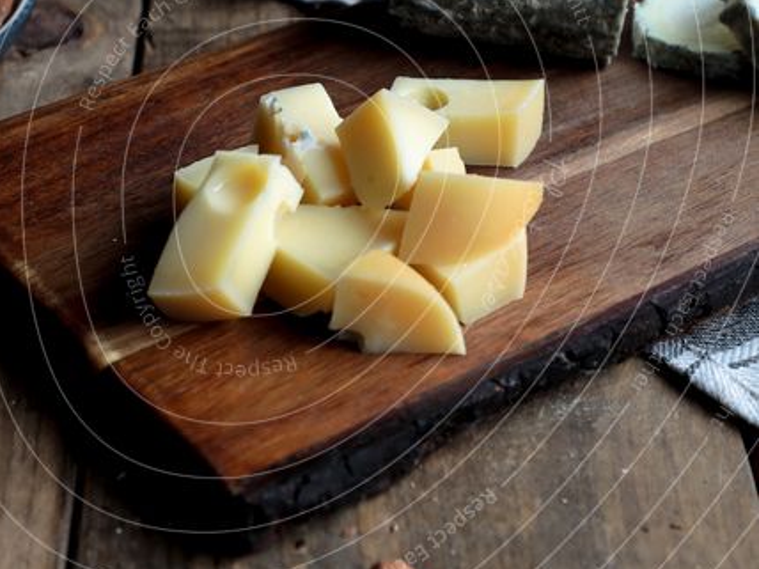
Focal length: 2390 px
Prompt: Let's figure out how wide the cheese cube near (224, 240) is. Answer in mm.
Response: 21 millimetres wide.

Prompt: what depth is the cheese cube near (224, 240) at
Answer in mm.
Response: 509 millimetres.

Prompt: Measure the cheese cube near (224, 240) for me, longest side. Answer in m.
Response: It measures roughly 0.040 metres.

